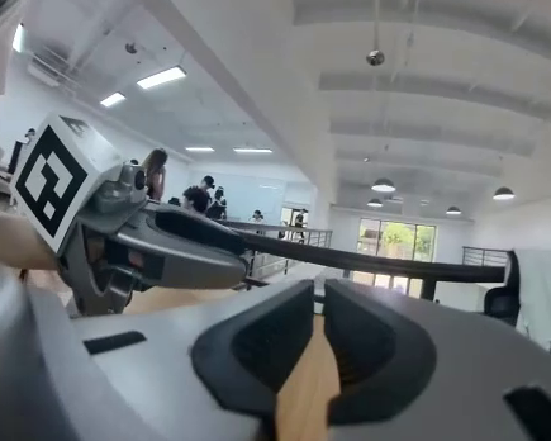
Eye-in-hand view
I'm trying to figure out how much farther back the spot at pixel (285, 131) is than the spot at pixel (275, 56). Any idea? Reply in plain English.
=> Measured from the camera, the spot at pixel (285, 131) sits behind the spot at pixel (275, 56) by 2.4 feet.
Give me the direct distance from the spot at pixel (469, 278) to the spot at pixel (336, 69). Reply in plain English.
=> The spot at pixel (469, 278) and the spot at pixel (336, 69) sit about 10.8 feet from each other.
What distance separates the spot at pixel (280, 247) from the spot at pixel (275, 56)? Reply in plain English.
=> The straight-line distance between the spot at pixel (280, 247) and the spot at pixel (275, 56) is 6.7 feet.
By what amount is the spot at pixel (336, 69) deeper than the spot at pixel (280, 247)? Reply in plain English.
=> The extra depth of the spot at pixel (336, 69) over the spot at pixel (280, 247) is 4.8 feet.
